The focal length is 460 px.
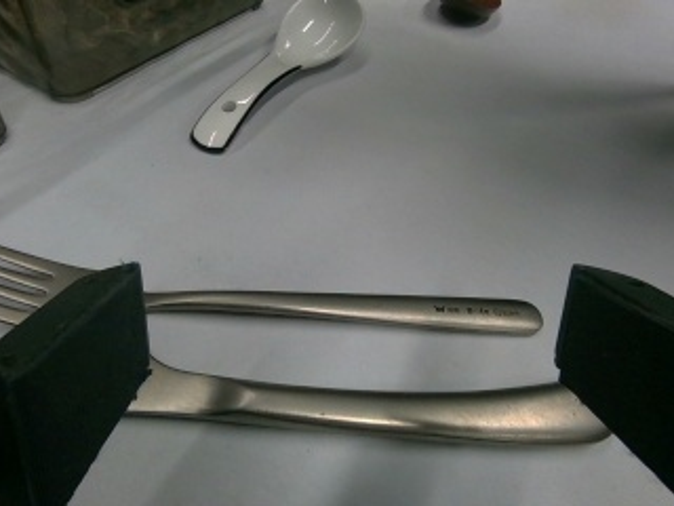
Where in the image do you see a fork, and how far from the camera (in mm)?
(329, 306), 146 mm

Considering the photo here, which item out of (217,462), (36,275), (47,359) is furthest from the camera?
(36,275)

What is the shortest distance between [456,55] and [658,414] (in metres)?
0.255

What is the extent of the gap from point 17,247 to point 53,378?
108mm

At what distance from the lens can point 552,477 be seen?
0.416 ft

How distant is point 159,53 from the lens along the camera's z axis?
0.730ft

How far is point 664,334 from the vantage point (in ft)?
0.209

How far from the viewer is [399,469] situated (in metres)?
0.121

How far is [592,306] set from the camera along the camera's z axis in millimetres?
75

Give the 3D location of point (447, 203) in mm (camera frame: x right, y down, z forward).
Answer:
(45, -20, 191)

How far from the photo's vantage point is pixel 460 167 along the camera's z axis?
0.208 m

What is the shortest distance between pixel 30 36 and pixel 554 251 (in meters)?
0.223

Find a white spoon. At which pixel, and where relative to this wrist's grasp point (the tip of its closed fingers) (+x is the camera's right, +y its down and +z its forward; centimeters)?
(287, 51), offset (-2.8, -10.8, 11.2)

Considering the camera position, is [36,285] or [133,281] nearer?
[133,281]

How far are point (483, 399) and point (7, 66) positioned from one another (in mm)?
235

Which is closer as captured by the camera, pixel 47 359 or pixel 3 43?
pixel 47 359

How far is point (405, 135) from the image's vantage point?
216 mm

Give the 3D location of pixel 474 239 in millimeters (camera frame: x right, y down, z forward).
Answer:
(53, -5, 181)

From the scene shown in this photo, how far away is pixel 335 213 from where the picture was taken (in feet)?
0.581
